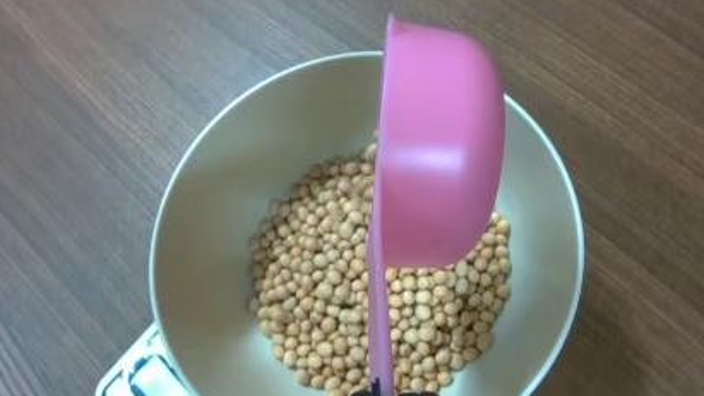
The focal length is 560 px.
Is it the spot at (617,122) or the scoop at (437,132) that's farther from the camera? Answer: My answer is the spot at (617,122).
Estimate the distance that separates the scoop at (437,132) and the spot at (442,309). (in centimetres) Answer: About 13.6 centimetres apart.
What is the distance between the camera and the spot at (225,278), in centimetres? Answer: About 25.8 centimetres.
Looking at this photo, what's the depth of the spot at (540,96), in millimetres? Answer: About 337 millimetres from the camera.
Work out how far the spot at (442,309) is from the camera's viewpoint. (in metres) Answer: 0.247 metres.
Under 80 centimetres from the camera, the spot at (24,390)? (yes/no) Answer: Yes.
